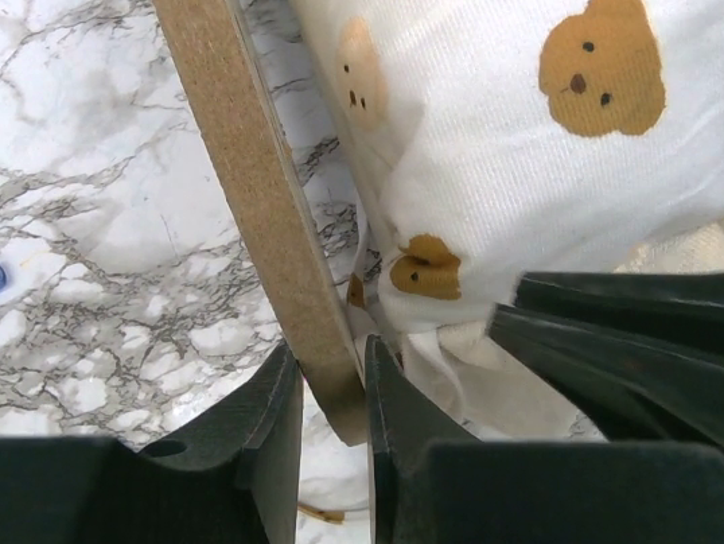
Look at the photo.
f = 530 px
d(the surface at x=425, y=143, the surface at x=560, y=2): 0.053m
depth order the surface at x=649, y=101 vs the surface at x=89, y=68 - farther: the surface at x=89, y=68
the surface at x=560, y=2 depth: 0.146m
distance the surface at x=447, y=342 to the surface at x=649, y=101: 0.104m
